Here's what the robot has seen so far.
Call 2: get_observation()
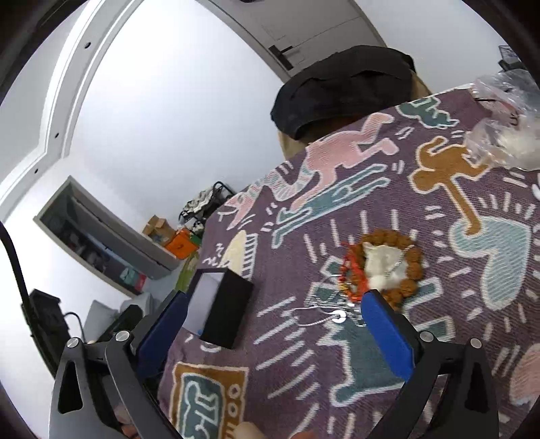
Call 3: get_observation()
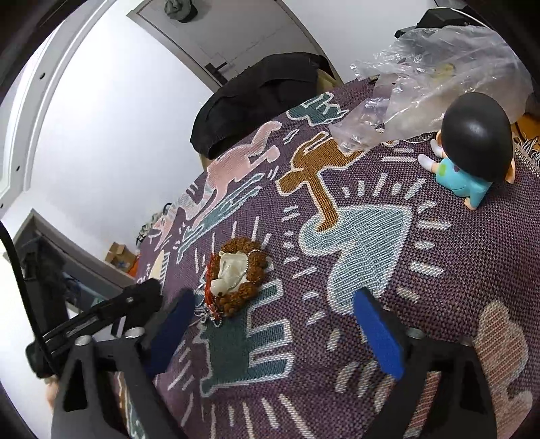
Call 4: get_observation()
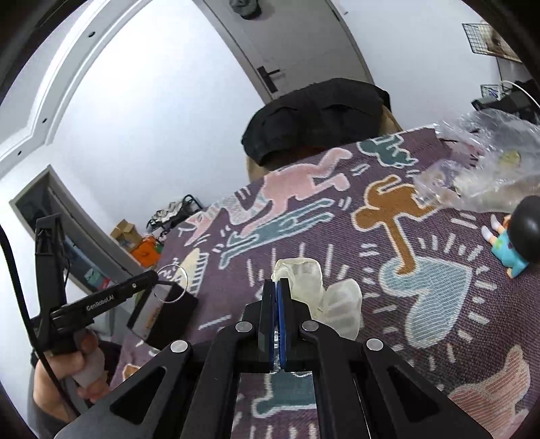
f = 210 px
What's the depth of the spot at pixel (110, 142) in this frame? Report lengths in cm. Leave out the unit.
146.4
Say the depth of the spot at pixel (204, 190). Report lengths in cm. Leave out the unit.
189.9
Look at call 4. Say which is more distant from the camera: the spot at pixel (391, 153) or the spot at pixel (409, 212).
spot at pixel (391, 153)
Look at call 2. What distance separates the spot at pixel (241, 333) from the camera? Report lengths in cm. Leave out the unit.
28.6
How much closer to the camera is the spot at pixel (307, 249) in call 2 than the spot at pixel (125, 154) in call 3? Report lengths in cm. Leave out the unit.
113.4
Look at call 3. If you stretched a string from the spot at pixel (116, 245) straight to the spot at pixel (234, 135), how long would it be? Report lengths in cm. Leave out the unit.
246.7
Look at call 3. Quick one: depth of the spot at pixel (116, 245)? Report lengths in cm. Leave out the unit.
209.7
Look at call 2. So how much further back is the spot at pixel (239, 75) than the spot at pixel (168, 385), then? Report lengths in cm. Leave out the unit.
94.4
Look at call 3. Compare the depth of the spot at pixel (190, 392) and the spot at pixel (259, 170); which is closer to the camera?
spot at pixel (190, 392)
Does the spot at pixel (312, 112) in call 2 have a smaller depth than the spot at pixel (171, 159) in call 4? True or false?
true
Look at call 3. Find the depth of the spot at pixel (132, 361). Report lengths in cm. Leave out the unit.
5.3
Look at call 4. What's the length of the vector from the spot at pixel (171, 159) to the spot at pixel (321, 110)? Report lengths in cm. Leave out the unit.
159.7
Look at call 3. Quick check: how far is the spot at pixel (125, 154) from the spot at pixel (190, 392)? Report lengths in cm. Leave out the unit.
198.0
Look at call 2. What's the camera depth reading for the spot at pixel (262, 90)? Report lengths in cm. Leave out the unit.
132.2
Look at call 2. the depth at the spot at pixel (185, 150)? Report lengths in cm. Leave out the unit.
169.6
